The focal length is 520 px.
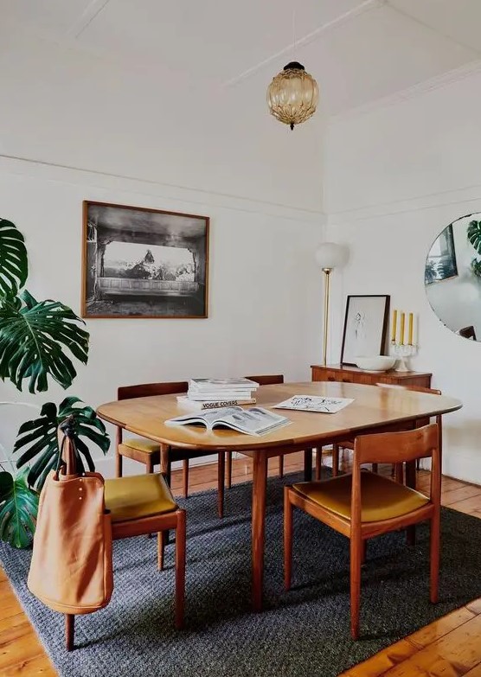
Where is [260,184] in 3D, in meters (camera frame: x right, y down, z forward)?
(0.17, -1.29, 4.36)

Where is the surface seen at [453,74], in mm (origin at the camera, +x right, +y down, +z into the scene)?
(1527, -1890, 3730)

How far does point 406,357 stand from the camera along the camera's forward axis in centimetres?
419

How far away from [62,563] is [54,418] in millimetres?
916

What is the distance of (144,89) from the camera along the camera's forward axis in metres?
3.67

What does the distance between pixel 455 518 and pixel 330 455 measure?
139cm

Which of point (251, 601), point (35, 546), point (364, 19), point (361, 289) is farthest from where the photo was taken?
point (361, 289)

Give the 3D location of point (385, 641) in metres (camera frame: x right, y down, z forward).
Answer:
(0.51, 1.07, 1.85)

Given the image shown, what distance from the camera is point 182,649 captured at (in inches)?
70.0

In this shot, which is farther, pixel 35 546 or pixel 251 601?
pixel 251 601

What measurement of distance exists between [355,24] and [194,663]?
3.36 m

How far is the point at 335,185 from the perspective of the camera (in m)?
4.75

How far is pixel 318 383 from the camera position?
3.19 meters

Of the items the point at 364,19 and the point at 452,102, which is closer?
the point at 364,19

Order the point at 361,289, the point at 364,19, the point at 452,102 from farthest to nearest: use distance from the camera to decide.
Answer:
the point at 361,289 → the point at 452,102 → the point at 364,19

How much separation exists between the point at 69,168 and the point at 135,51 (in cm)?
91

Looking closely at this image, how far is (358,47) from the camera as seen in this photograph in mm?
3385

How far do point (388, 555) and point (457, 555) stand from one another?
1.10 feet

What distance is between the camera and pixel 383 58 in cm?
353

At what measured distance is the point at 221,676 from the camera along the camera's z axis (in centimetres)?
165

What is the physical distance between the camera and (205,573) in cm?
231

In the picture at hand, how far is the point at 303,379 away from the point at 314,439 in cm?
289

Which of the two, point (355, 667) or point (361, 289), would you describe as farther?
point (361, 289)
